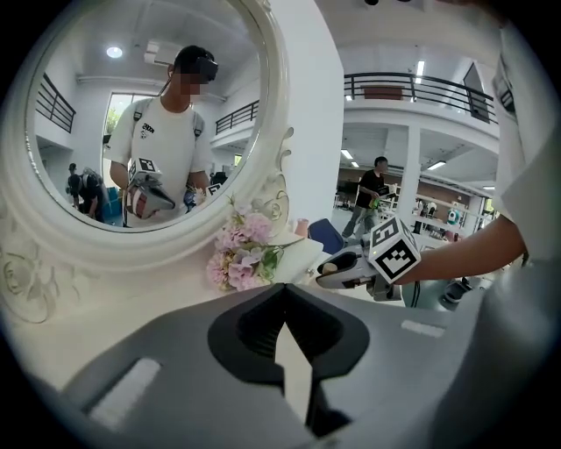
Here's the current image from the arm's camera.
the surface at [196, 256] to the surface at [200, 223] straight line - 2 inches
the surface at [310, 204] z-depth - 24 inches
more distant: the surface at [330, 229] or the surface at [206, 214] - the surface at [330, 229]
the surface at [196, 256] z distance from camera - 8 inches
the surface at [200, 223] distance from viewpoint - 8 inches
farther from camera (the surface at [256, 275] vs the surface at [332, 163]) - the surface at [332, 163]
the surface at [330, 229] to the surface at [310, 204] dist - 13 inches
